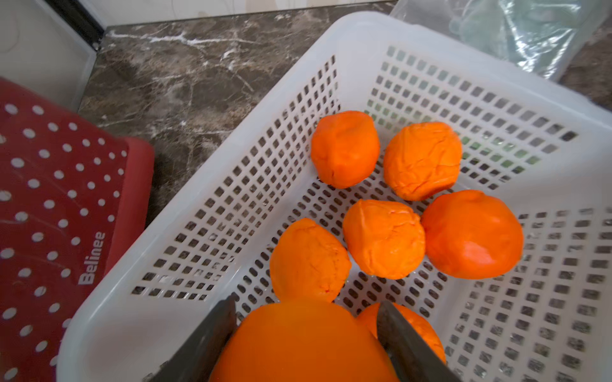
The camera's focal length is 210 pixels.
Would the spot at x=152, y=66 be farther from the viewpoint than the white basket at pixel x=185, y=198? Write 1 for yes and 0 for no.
1

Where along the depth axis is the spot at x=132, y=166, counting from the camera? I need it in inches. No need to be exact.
about 9 in

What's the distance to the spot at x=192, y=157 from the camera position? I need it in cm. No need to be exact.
about 28 cm

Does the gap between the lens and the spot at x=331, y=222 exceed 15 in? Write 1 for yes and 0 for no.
0

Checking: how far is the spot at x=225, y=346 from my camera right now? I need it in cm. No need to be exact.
about 8 cm

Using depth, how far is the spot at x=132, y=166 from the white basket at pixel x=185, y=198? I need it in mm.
about 141 mm

